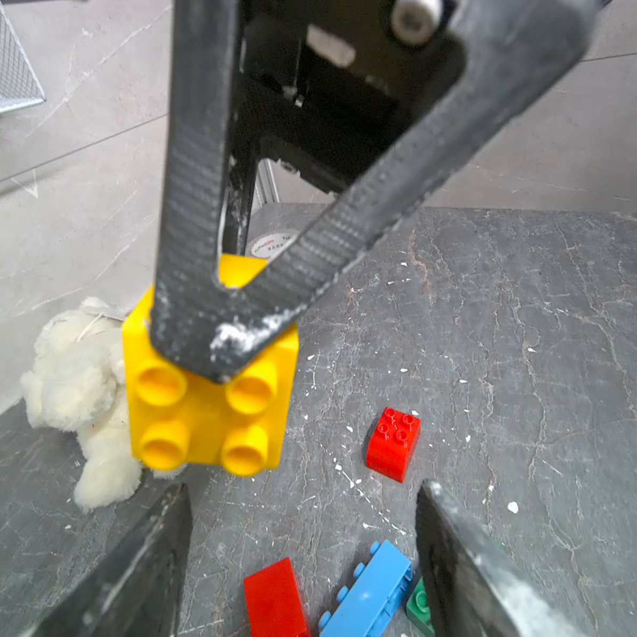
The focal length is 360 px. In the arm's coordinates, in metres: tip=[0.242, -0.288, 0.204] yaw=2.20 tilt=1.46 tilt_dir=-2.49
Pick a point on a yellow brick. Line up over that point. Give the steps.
Yellow brick: at (198, 421)
Going straight down, the gripper lands at: (302, 505)
Gap right in the picture ~ -0.010 m
Gap up in the picture ~ -0.005 m (measured in the arm's xy plane; from this camera angle, the point appears above the landing spot)
Picture right, in the arm's axes = (cos(yaw), sin(yaw)) = (cos(2.20), sin(2.20)) = (-0.589, 0.808)
Picture up, in the arm's axes = (-sin(yaw), cos(yaw)) = (-0.808, -0.589)
Move = gap right * picture right + gap up * picture up = -0.010 * (-0.589, 0.808) + (-0.005) * (-0.808, -0.589) = (0.010, -0.005) m
Goal = tip + move = (0.242, -0.288) + (0.010, -0.005) = (0.252, -0.293) m
Distance to move = sqrt(0.010**2 + (-0.005)**2) = 0.011 m
Lined up already (within 0.02 m)? 0.011 < 0.02, so yes
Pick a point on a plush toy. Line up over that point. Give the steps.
Plush toy: at (74, 383)
Going straight down, the gripper lands at: (302, 505)
Gap right in the picture ~ -0.195 m
Gap up in the picture ~ 0.148 m
Picture right, in the arm's axes = (cos(yaw), sin(yaw)) = (cos(2.20), sin(2.20)) = (-0.589, 0.808)
Picture up, in the arm's axes = (-sin(yaw), cos(yaw)) = (-0.808, -0.589)
Move = gap right * picture right + gap up * picture up = -0.195 * (-0.589, 0.808) + 0.148 * (-0.808, -0.589) = (-0.005, -0.245) m
Goal = tip + move = (0.242, -0.288) + (-0.005, -0.245) = (0.237, -0.533) m
Distance to move = sqrt((-0.005)**2 + (-0.245)**2) = 0.245 m
Lined up already (within 0.02 m)? 0.245 >= 0.02, so no
